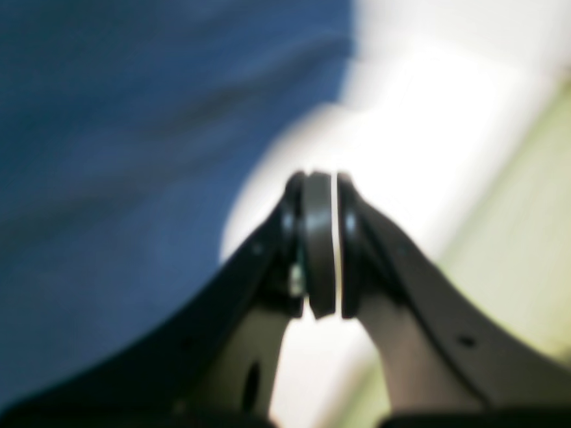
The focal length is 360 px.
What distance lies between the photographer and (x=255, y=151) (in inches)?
6.85

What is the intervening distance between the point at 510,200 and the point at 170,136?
285 mm

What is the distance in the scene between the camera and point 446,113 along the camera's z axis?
22.0cm

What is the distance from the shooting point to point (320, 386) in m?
0.27

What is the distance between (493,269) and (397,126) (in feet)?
0.68

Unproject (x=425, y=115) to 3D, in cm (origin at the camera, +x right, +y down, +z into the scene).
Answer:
(8.8, -6.1, 21.3)

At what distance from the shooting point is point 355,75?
18.3 cm

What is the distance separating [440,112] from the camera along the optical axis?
21.7cm

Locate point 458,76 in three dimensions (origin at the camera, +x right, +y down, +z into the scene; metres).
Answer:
(0.109, -0.086, 0.213)

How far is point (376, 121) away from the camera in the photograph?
19.9cm

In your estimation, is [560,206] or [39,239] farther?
[560,206]

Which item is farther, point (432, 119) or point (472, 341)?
point (432, 119)

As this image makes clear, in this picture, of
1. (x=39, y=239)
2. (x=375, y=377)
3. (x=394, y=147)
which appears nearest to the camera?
(x=39, y=239)

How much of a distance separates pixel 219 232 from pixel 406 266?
126 mm

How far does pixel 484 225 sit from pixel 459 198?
53mm

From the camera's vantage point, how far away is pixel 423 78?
201mm

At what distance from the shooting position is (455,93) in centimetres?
21.7

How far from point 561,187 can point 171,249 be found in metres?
0.38

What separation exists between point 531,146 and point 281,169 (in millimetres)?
236

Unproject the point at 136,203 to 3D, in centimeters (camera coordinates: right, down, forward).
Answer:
(-6.1, -0.4, 15.8)

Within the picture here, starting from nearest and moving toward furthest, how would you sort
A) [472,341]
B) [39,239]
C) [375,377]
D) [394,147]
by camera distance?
[472,341] < [39,239] < [394,147] < [375,377]

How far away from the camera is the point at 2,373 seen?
0.16 metres

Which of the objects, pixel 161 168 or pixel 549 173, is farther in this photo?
pixel 549 173
